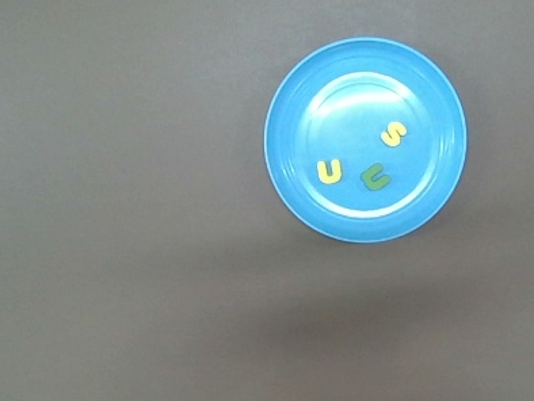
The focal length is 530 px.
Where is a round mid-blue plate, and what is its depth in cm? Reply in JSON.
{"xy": [366, 136], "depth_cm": 52.8}
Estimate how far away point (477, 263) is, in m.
0.562
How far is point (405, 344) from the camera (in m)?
0.582
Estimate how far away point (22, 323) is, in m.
0.581
